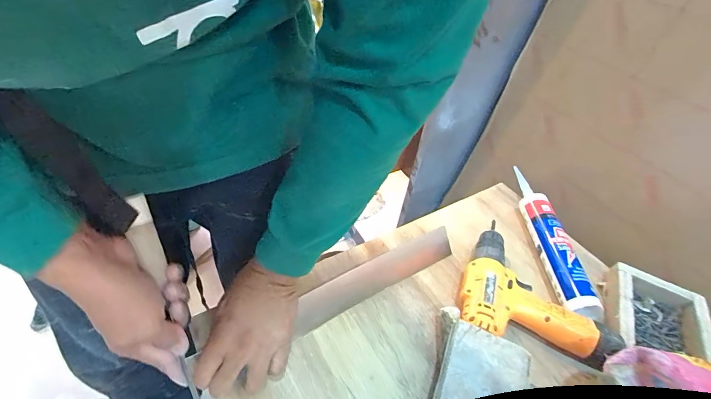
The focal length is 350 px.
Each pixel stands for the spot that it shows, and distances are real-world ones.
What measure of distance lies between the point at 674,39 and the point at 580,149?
8.70 inches

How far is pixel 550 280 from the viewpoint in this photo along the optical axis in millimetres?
535

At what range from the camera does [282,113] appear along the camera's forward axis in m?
0.387

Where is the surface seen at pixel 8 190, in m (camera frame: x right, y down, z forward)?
(-0.256, -0.007, 0.262)

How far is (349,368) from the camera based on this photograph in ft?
1.412

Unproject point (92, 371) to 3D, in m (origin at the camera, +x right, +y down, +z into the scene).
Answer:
(-0.395, 0.258, 0.534)

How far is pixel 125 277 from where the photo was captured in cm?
31.4

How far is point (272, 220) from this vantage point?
14.41 inches

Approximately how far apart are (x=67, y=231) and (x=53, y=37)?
0.553 ft

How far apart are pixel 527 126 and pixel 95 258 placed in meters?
0.737

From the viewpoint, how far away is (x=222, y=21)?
241 millimetres

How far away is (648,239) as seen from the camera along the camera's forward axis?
1.974ft

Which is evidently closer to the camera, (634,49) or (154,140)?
(154,140)

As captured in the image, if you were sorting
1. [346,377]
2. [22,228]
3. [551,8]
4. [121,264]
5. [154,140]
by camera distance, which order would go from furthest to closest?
[551,8] > [346,377] > [154,140] > [121,264] > [22,228]

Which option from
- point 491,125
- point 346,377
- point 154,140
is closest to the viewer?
point 154,140

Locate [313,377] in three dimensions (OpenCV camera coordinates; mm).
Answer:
(-50, 211, 420)

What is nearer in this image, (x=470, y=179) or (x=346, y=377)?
(x=346, y=377)

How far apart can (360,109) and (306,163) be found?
0.279ft

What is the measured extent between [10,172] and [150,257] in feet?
0.422

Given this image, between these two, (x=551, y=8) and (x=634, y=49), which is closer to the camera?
(x=634, y=49)

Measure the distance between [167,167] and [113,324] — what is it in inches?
6.33

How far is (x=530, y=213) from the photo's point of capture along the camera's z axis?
61.9cm

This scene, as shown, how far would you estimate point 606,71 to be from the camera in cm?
62.6
